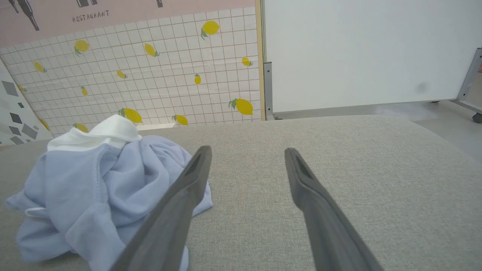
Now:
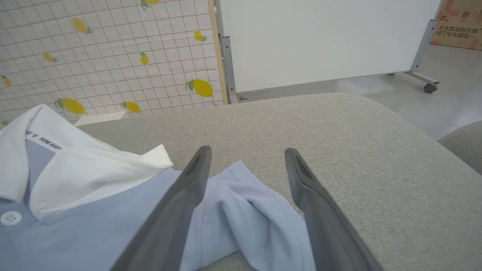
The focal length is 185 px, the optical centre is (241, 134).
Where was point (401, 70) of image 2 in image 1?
[447, 98]
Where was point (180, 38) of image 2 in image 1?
[229, 63]
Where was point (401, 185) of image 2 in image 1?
[445, 197]
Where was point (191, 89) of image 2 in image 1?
[233, 106]
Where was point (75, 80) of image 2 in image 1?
[139, 94]
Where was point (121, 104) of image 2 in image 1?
[172, 116]
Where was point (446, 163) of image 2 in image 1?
out of view
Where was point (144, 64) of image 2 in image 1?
[196, 84]
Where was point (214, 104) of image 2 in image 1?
[252, 121]
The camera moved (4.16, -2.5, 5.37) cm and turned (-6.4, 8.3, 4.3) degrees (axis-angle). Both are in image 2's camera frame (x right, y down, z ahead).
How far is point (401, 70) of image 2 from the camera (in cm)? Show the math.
Match in image 1: (447, 98)
Lens distortion: too large to triangulate
Depth ≈ 108.7 cm
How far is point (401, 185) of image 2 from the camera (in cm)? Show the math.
Match in image 1: (445, 197)
Lens distortion: too large to triangulate
Depth ≈ 20.5 cm
